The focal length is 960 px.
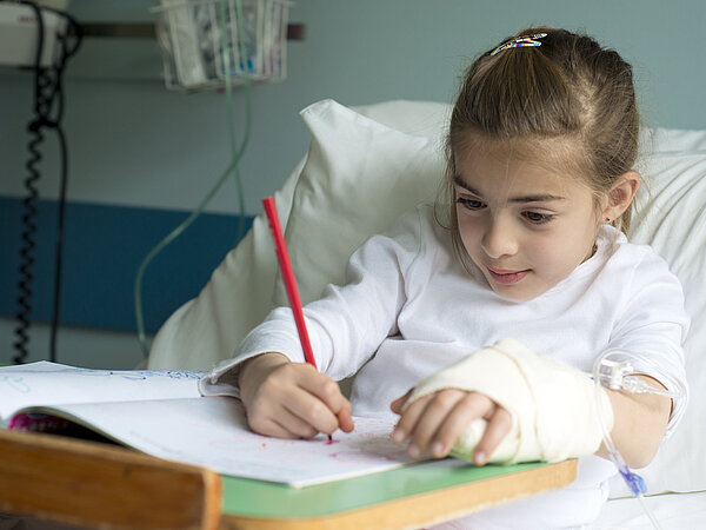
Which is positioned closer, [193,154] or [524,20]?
[524,20]

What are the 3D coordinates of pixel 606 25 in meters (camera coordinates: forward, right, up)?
(1.60, 0.42, 0.40)

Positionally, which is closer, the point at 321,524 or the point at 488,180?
the point at 321,524

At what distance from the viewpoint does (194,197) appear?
81.8 inches

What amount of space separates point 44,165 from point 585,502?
1.75 meters

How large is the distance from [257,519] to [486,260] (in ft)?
1.85

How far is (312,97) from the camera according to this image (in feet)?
6.31

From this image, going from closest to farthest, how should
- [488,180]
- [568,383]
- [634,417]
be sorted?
[568,383]
[634,417]
[488,180]

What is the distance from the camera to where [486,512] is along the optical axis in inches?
33.2

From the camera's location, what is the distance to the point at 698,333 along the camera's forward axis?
1.06m

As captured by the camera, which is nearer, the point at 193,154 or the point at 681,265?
the point at 681,265

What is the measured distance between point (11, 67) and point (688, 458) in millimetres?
1834

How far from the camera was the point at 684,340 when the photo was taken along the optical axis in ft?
3.48

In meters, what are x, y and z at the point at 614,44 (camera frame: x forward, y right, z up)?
(1.59, 0.44, 0.37)

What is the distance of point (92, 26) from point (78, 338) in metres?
0.72

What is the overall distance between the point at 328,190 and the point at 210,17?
0.60m

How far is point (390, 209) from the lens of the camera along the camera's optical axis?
1267mm

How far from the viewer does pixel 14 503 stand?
19.2 inches

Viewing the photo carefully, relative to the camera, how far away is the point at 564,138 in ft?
3.14

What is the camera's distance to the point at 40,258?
229 cm

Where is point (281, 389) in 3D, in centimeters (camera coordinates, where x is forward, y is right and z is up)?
(74, -6, -10)

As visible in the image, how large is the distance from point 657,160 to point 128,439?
0.85 metres

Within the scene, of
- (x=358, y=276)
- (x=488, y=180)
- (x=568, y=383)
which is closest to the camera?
(x=568, y=383)
